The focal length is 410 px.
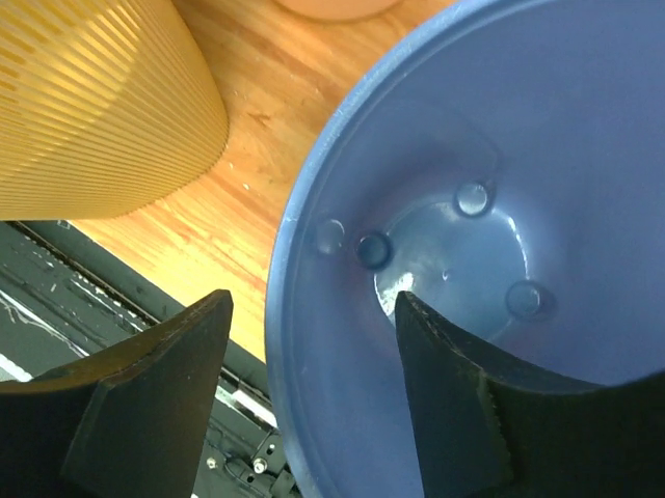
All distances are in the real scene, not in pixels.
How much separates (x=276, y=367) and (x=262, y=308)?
0.281 metres

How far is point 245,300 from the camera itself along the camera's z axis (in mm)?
410

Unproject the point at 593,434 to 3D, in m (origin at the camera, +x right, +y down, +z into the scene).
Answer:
(0.029, 0.021, 0.044)

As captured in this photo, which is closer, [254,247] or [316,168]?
[316,168]

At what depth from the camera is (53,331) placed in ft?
1.376

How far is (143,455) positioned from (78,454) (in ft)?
0.070

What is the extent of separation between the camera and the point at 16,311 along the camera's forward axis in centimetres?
42.1

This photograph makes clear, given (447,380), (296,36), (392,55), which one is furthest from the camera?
(296,36)

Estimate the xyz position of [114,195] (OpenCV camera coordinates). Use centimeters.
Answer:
(-17.5, -4.1, 32.7)

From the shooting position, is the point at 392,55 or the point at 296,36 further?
the point at 296,36

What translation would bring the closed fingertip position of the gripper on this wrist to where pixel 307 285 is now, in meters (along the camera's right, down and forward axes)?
(-0.002, -0.005, 0.004)

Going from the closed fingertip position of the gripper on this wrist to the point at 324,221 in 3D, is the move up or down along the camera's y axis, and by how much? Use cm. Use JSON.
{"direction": "up", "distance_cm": 2.9}

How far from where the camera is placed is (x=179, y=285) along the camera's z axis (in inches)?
16.29

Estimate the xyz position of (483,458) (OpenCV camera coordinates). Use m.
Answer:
(0.026, 0.035, 0.067)

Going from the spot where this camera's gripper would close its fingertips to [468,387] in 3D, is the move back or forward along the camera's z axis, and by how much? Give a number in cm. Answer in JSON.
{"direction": "back", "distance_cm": 7.6}

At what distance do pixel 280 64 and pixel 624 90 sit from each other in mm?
317

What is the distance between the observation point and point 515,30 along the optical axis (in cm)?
14.4

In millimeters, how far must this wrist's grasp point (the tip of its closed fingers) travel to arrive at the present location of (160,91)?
183

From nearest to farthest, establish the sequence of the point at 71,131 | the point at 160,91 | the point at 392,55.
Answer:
the point at 392,55, the point at 71,131, the point at 160,91

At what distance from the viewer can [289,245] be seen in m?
0.132

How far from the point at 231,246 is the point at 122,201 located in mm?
108

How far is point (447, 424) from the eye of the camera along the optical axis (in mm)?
86

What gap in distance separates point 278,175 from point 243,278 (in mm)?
110

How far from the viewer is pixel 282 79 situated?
407 millimetres

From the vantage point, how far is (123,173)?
29.2cm

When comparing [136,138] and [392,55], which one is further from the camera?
[136,138]

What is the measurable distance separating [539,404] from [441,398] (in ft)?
0.145
